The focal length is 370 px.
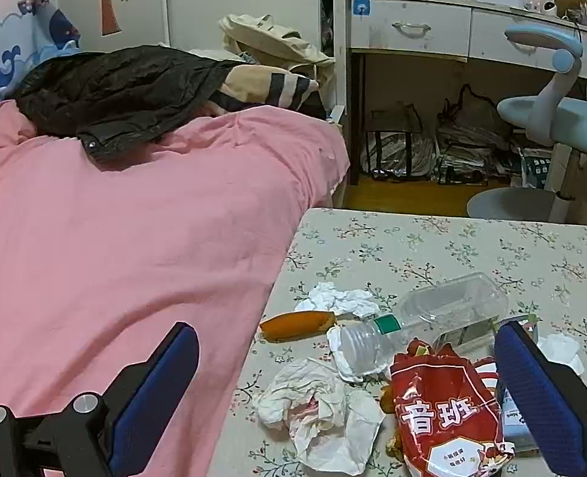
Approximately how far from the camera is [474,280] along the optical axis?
13.29 inches

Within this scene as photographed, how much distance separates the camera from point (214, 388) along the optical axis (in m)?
0.305

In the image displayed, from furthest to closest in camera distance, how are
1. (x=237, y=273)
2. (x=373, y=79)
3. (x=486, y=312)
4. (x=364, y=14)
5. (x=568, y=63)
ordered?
(x=373, y=79) → (x=364, y=14) → (x=568, y=63) → (x=237, y=273) → (x=486, y=312)

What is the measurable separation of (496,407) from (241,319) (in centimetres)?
25.5

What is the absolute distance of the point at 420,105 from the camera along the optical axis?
5.279 ft

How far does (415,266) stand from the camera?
0.439 m

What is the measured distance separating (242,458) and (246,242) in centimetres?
26.8

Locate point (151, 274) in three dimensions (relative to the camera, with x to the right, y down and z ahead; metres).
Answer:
(-0.147, 0.037, 0.360)

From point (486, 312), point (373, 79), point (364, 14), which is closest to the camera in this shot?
point (486, 312)

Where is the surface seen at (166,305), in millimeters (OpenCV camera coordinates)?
(-123, 64, 337)

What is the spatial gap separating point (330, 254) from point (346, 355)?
16.7 centimetres

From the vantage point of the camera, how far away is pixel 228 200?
50.5 cm

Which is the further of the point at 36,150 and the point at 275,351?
the point at 36,150

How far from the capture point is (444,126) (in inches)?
59.37

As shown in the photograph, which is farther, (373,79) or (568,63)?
(373,79)

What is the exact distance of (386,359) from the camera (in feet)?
1.013

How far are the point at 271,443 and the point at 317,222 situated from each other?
0.324m

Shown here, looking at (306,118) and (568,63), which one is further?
(306,118)

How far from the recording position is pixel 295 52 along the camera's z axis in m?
0.958

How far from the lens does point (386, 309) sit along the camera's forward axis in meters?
0.387

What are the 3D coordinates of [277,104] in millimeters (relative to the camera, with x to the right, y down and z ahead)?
(-42, -302, 799)

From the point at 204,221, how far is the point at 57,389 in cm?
27.0

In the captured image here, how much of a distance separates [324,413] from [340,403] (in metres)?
0.017
